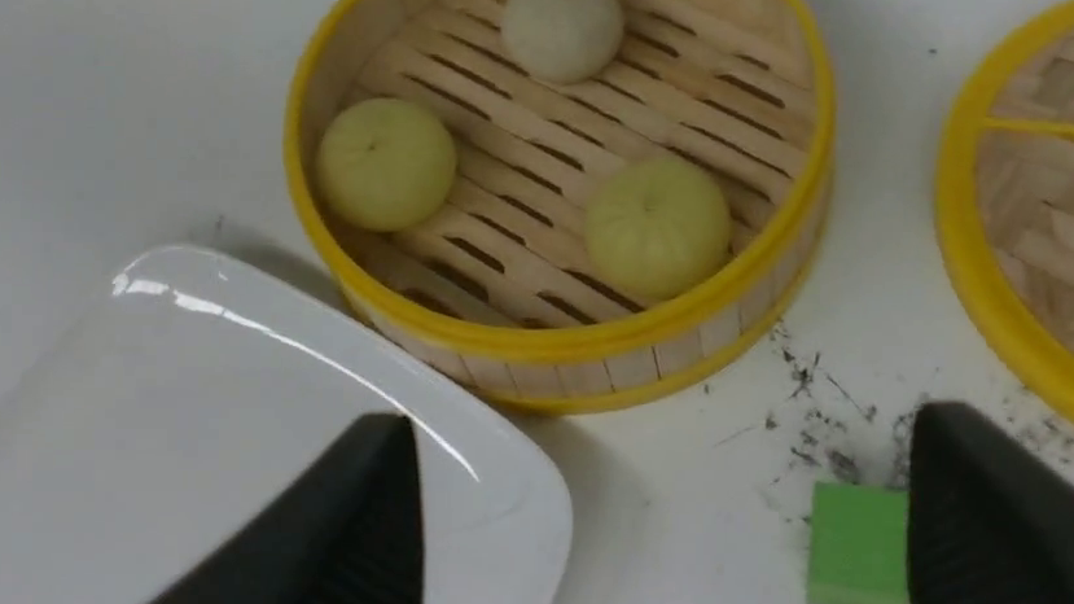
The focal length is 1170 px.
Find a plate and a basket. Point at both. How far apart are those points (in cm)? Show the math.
Plate: at (192, 430), depth ≈ 47.3 cm
Basket: at (568, 340), depth ≈ 40.8 cm
Difference in the image plane ≈ 15.9 cm
Depth difference = 47.3 − 40.8 = 6.5 cm
Total distance = √(difference in the image plane² + depth difference²) = √(15.9² + 6.5²) = 17.2 cm
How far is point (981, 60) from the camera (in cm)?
50.7
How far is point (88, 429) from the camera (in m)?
0.478
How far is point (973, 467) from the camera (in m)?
0.100
